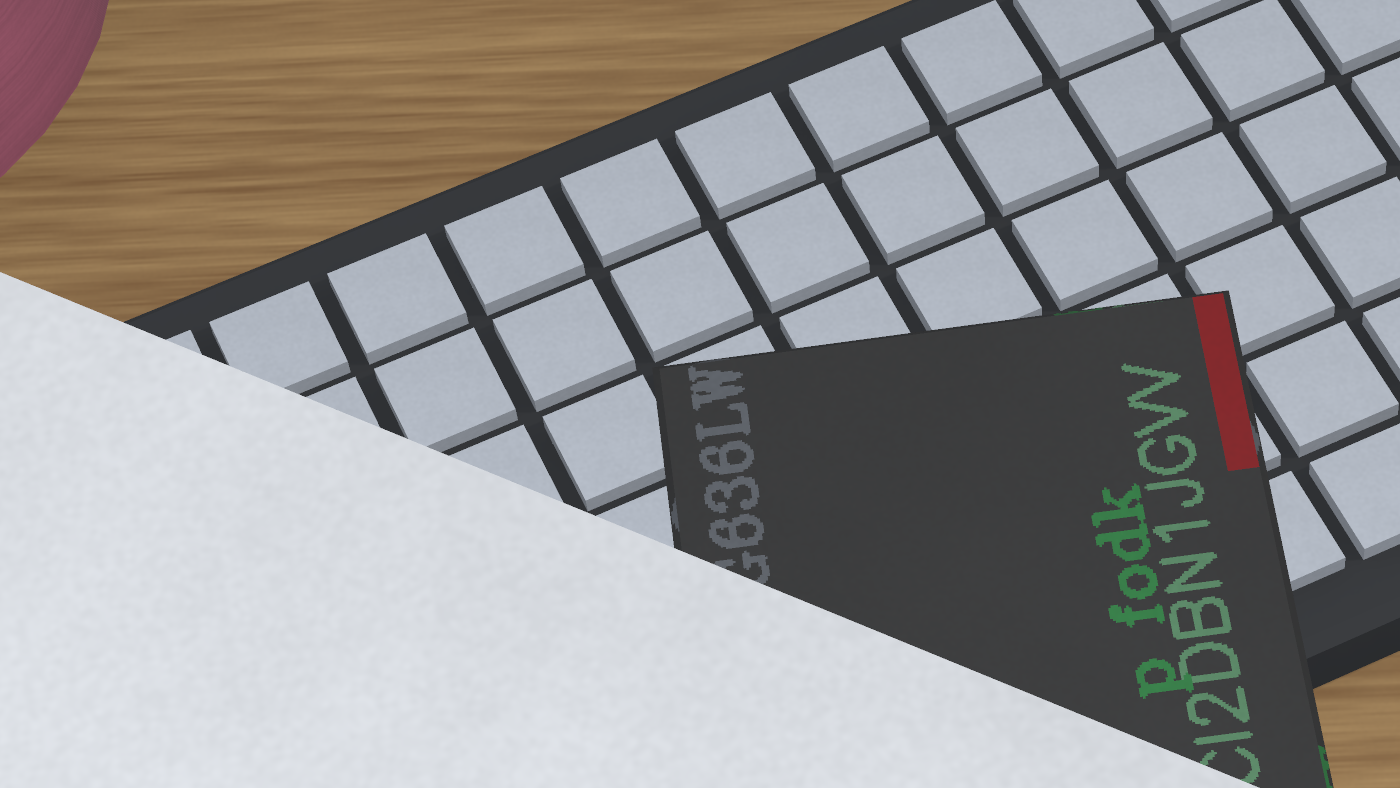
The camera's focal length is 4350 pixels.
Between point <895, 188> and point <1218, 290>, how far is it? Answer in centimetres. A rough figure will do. around 5 centimetres
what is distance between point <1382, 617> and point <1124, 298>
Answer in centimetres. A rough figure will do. around 6 centimetres
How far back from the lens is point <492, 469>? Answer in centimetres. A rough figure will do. around 63 centimetres
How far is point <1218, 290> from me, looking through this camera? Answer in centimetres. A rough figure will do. around 64 centimetres
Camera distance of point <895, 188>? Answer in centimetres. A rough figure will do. around 65 centimetres
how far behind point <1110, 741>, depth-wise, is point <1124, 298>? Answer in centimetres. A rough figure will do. around 38 centimetres
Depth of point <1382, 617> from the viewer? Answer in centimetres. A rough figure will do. around 61 centimetres
